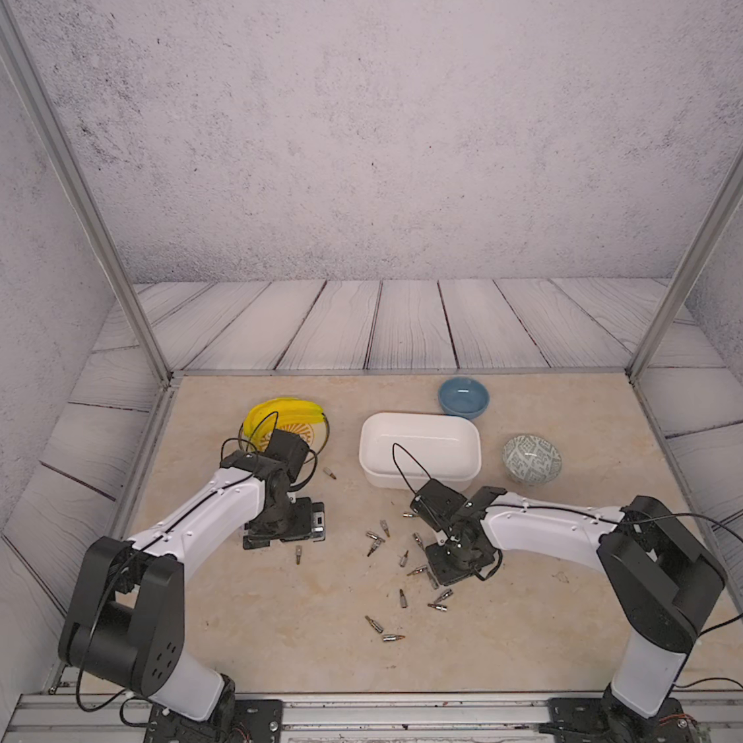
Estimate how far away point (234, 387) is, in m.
1.216
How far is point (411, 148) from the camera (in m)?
0.878
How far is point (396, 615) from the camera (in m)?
0.854
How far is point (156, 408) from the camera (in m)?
1.223
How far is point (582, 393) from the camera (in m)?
1.203
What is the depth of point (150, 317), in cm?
113.9
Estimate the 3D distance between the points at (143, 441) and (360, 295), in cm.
60.4
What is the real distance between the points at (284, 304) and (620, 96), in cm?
73.4
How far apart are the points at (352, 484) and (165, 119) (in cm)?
73.5
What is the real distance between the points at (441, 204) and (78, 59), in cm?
63.3
